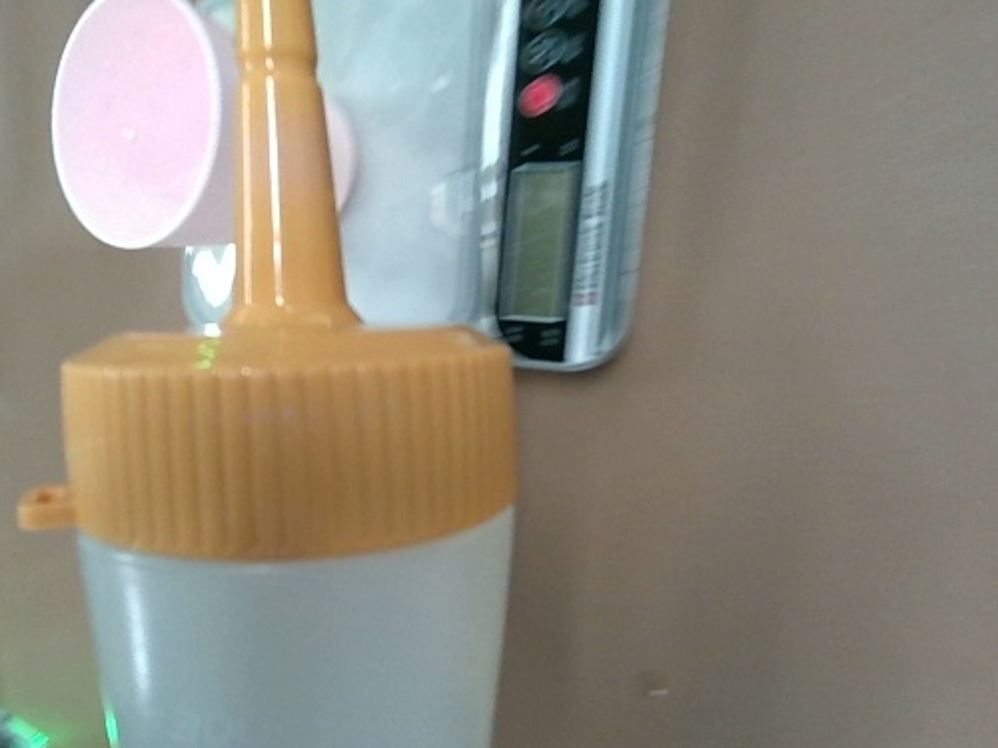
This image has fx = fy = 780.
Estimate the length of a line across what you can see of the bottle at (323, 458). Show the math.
True span ≈ 5.2 cm
Endpoints: (66, 458), (513, 458)
Span in the image = 513 - 66 = 447 px
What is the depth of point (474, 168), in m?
0.278
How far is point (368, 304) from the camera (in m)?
0.304
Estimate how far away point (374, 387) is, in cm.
7.8
